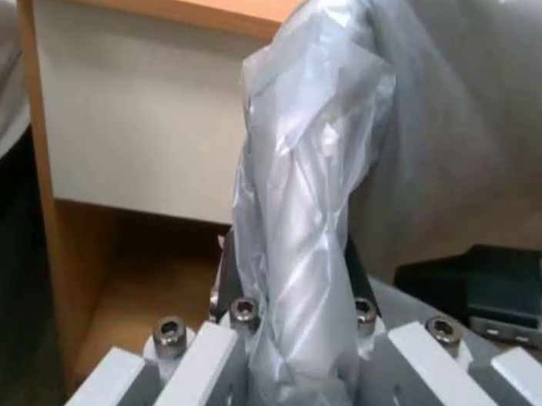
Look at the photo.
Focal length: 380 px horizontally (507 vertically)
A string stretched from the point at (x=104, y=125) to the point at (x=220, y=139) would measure 10.5 cm.
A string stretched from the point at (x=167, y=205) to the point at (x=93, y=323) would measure 25.3 cm.
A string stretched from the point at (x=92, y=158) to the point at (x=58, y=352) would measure 32.3 cm.
